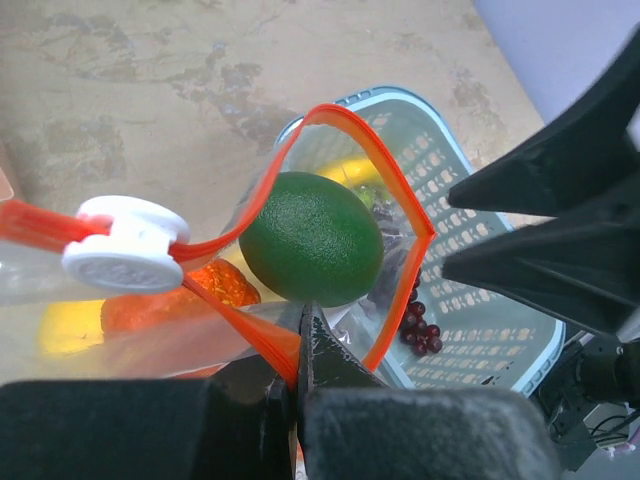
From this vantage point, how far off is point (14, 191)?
0.359m
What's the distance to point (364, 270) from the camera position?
0.186m
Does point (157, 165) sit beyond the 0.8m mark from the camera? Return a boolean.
false
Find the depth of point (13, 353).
0.340m
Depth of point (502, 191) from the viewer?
0.222m
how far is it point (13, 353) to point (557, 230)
0.426m
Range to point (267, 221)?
0.172m
